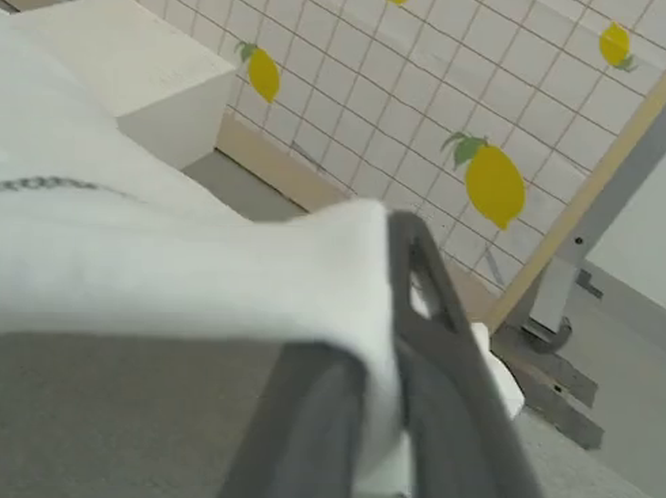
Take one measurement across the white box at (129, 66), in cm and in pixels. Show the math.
True size: about 27.6 cm
Endpoints: (38, 8), (221, 126)
Size in the image = sqrt((221 - 38)^2 + (126 - 8)^2) = 218 px
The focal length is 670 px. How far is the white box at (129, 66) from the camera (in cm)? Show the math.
Depth = focal length * true size / size in the image = 670 * 27.6 / 218 = 84.8 cm
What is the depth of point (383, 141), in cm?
84.5
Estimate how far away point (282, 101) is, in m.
0.898
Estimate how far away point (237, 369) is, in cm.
27.8
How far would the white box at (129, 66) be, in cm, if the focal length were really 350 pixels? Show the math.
Depth = focal length * true size / size in the image = 350 * 27.6 / 218 = 44.3 cm
